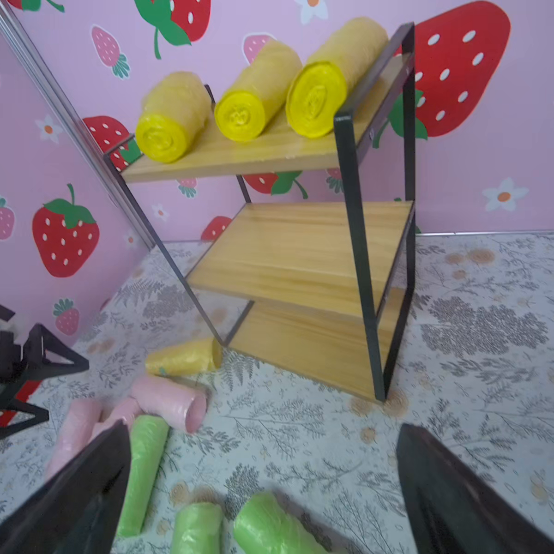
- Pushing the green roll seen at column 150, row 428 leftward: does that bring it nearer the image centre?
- no
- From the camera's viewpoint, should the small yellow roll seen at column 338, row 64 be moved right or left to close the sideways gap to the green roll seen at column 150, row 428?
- left
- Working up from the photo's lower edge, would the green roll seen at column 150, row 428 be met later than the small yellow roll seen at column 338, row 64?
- no
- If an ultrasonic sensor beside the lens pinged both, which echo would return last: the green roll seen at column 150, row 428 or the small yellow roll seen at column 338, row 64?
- the green roll
